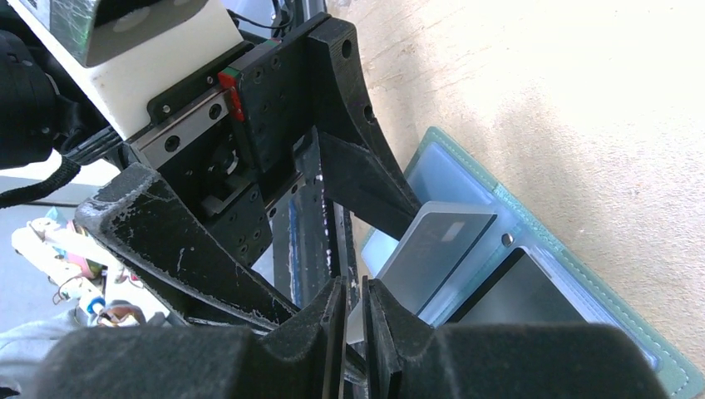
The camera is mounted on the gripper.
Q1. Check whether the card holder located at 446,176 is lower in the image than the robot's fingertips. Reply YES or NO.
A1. NO.

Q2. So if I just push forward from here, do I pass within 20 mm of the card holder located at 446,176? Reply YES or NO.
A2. NO.

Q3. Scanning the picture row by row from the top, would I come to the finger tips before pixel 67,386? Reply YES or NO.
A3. YES.

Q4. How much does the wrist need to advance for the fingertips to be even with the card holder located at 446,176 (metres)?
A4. About 0.07 m.

